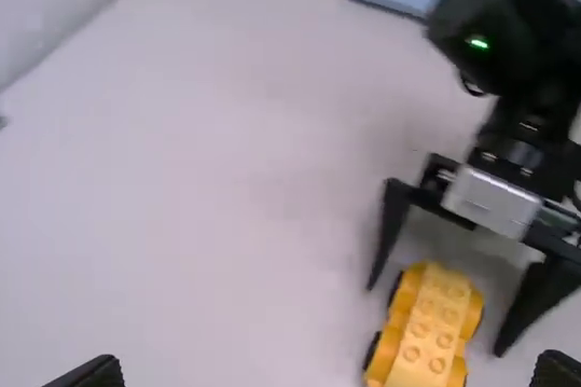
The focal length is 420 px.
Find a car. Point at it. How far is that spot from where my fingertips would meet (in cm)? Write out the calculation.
Where the fingertips would meet: at (329, 376), depth ≈ 9.5 cm
Car: at (423, 333), depth ≈ 25.4 cm
Forward = object depth - fingertip depth = 25.4 - 9.5 = 15.9 cm
Right of the fingertips ≈ 5.7 cm
Down from the fingertips ≈ 3.2 cm
Total distance = √(forward² + right² + down²) = √(15.9² + 5.7² + 3.2²) = 17.2 cm
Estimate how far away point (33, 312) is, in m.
0.278
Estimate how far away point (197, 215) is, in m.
0.328
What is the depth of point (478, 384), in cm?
28.1
